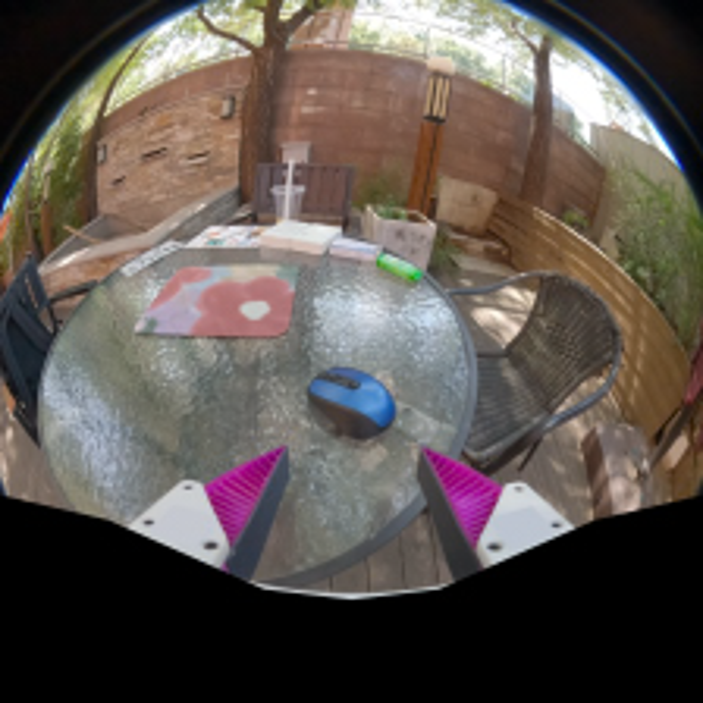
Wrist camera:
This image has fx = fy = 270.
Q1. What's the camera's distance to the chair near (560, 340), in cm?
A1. About 72 cm from the camera.

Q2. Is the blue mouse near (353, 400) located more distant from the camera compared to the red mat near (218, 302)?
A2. no

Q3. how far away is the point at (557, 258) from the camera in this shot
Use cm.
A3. I'd say 201 cm.

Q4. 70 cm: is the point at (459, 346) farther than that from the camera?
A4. no

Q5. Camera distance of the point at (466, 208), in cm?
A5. Looks like 296 cm.

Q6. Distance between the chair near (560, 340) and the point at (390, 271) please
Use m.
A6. The distance is about 0.66 m.

